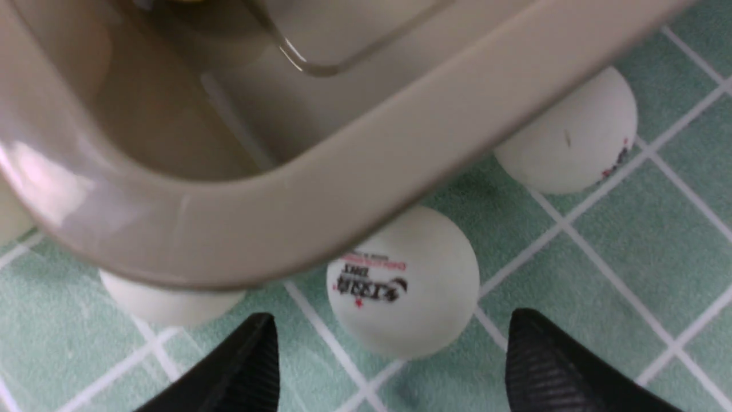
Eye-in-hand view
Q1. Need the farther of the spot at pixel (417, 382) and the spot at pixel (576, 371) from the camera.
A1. The spot at pixel (417, 382).

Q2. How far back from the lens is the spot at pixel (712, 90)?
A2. ~17.9 cm.

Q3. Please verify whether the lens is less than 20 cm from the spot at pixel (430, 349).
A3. Yes.

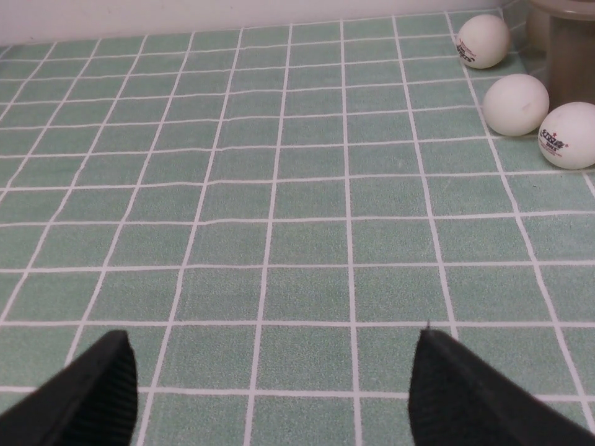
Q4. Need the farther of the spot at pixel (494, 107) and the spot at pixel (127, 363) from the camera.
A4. The spot at pixel (494, 107).

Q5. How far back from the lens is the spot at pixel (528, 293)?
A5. ~29.8 cm.

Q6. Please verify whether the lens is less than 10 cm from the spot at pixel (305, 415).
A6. No.

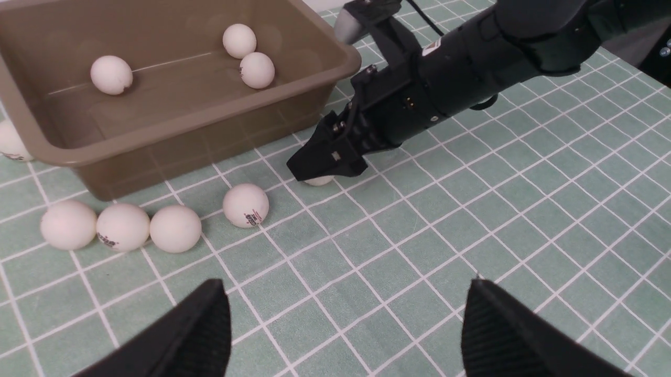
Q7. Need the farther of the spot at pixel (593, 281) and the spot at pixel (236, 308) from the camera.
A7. The spot at pixel (593, 281).

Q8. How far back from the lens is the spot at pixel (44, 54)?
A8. ~48.5 cm.

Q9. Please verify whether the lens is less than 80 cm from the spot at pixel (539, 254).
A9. Yes.

